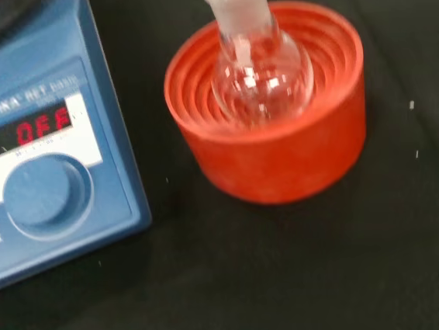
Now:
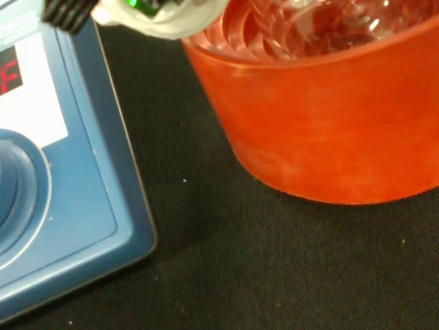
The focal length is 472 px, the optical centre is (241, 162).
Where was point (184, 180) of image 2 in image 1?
[167, 179]
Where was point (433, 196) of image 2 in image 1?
[306, 201]
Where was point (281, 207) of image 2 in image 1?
[224, 201]
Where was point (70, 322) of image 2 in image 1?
[99, 262]
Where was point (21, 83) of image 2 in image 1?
[71, 125]
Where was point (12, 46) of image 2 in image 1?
[62, 98]
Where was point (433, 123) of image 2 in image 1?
[301, 168]
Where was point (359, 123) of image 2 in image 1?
[262, 167]
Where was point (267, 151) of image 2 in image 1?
[216, 172]
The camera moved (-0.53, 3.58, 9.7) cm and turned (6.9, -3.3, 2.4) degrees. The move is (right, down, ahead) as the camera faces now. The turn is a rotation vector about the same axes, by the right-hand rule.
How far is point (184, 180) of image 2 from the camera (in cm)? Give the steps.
In image 1: (167, 179)
Lens distortion: small
With the camera's turn undone = (167, 179) rotated by (-6.9, 3.3, -2.4) degrees = (196, 239)
Disparity in y = 239 - 180 = 59 px
Pixels from centre = 239 - 162 = 77 px
Depth = (focal length * move down - pixels from centre * move ahead) / disparity = (472 * 3.58 - 77 * 9.7) / 59 = (1689.76 - 746.9) / 59 = 942.86 / 59 = 16.0 cm
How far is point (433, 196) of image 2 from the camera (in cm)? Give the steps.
In image 1: (306, 201)
Lens distortion: small
With the camera's turn undone = (306, 201) rotated by (-6.9, 3.3, -2.4) degrees = (338, 256)
Disparity in x = 338 - 433 = -95 px
Pixels from centre = 338 - 241 = 97 px
Depth = (focal length * move right - pixels from centre * move ahead) / disparity = (472 * (-0.53) - 97 * 9.7) / (-95) = (-250.16 - 940.9) / (-95) = -1191.06 / (-95) = 12.5 cm
